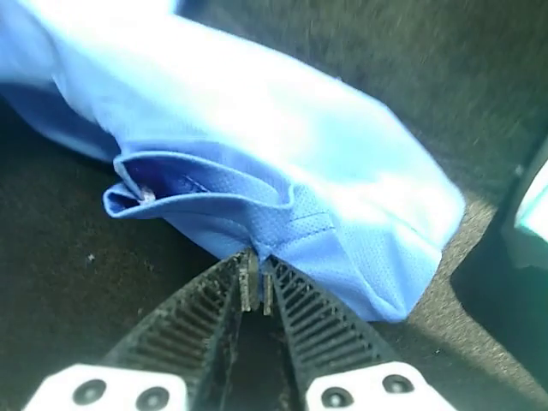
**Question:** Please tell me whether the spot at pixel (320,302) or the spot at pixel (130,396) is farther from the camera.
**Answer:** The spot at pixel (320,302)

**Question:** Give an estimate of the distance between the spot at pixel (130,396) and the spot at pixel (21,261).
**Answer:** Around 8.0 inches

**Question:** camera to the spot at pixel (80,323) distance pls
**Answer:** Around 9.3 inches

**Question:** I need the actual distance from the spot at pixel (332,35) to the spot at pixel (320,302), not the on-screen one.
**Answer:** Around 6.6 inches

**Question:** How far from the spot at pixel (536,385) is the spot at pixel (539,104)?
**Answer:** Around 6.8 inches

